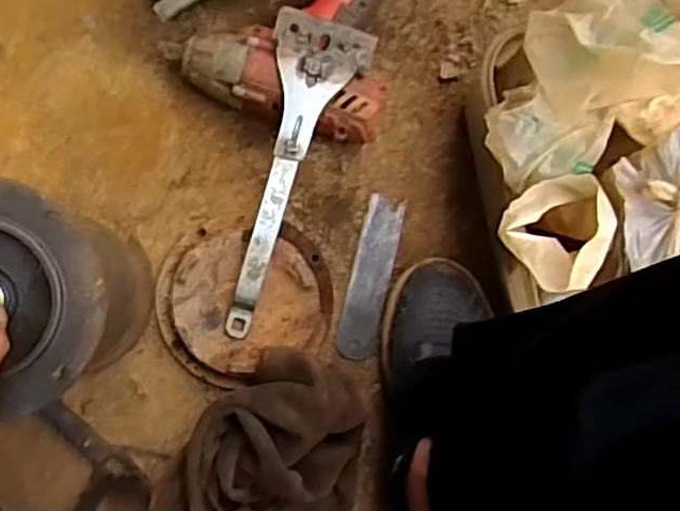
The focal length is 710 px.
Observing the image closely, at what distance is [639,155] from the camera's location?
0.537 m

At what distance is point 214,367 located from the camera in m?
0.599

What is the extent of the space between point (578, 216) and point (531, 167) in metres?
0.061

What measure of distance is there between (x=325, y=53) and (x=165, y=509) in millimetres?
393

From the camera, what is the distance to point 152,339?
2.052ft

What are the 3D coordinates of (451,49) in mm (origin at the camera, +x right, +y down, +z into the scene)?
(101, -187, 668)

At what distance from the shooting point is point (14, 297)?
17.11 inches

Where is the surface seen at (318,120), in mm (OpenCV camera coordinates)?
(-18, -109, 588)

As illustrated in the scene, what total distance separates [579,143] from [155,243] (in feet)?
1.178

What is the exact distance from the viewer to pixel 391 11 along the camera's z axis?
0.663 meters

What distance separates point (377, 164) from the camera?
657 mm

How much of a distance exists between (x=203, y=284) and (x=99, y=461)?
18.5cm

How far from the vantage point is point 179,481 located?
576 millimetres

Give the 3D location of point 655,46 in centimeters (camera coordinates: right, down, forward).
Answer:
(20.5, -13.4, 47.6)

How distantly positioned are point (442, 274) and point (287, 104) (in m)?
0.194

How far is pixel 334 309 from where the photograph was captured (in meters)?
0.647

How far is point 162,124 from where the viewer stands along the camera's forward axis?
2.070 feet

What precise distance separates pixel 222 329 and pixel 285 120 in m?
0.182
